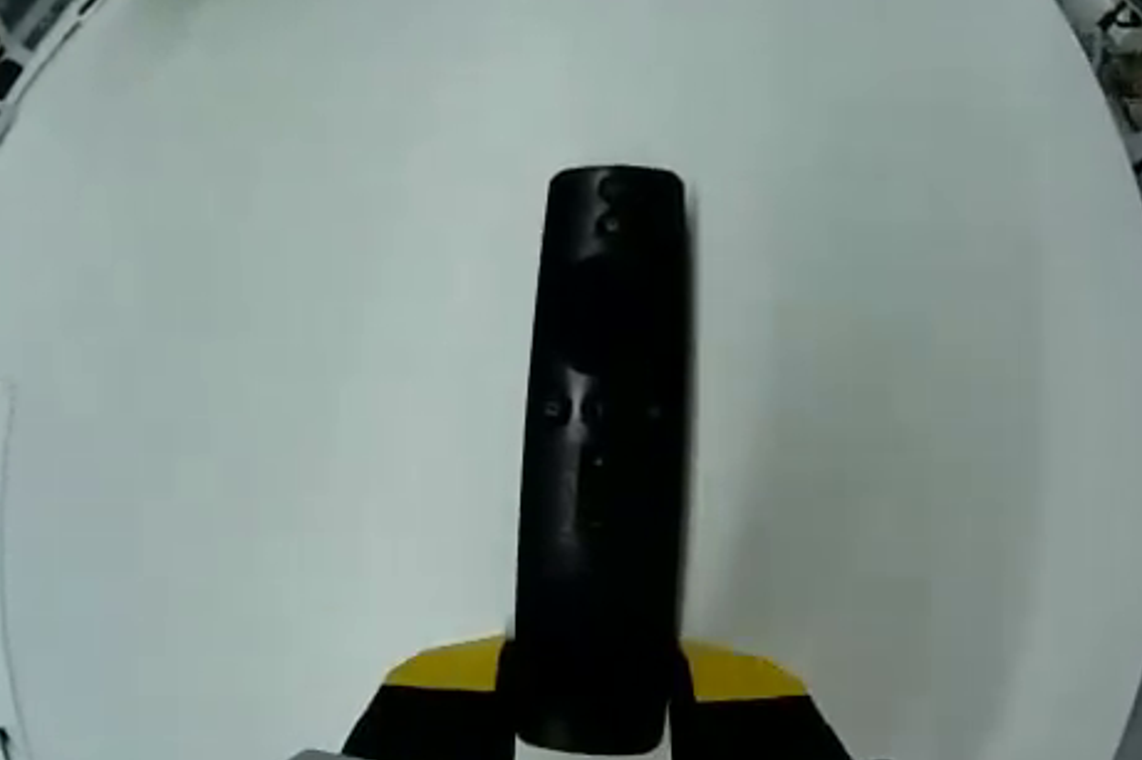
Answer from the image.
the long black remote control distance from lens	114 millimeters
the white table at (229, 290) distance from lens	153 millimeters
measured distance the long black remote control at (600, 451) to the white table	149 millimeters
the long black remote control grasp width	37 millimeters
